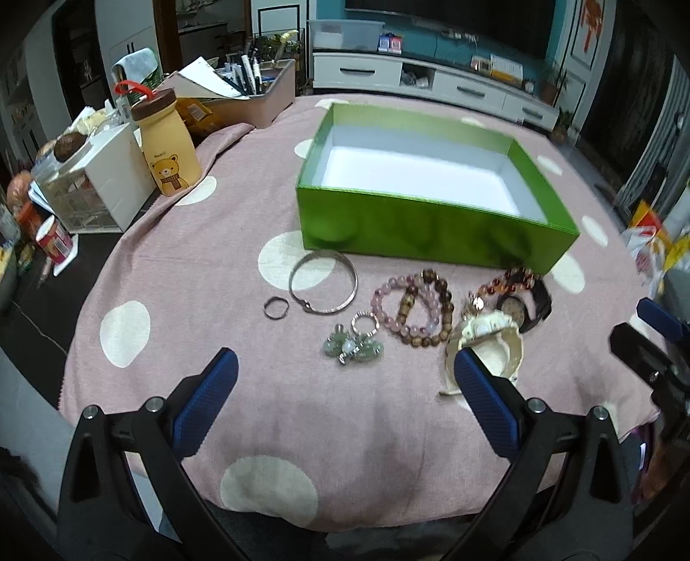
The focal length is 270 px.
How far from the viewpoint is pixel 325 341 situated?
7.55 inches

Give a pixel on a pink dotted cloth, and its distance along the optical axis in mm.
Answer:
(181,267), 231 mm

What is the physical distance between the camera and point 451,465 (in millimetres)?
144

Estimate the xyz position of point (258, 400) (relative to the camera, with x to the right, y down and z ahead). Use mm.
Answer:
(-63, 92, 169)

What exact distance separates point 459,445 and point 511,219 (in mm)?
185

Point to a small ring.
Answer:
(276, 308)

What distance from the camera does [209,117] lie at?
343 millimetres

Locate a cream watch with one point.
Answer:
(487, 341)

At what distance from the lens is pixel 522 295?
230mm

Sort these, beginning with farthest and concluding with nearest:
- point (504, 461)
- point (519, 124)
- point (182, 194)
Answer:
point (519, 124), point (182, 194), point (504, 461)

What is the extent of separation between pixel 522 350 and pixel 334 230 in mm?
187

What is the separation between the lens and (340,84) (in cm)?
149.7

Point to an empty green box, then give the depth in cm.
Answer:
(435, 228), 21.0 cm

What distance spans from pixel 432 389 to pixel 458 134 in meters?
0.332

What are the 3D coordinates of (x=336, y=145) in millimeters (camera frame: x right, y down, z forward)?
(-13, -189, 359)

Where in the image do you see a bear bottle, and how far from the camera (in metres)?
(166,146), 0.244 metres

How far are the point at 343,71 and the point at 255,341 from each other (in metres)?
1.867

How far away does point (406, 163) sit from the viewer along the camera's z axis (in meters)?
0.344

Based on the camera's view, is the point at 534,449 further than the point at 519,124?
No

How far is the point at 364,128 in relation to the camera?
0.332 metres

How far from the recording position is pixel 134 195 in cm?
26.8

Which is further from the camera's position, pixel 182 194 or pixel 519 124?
pixel 519 124

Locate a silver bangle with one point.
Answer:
[323,286]
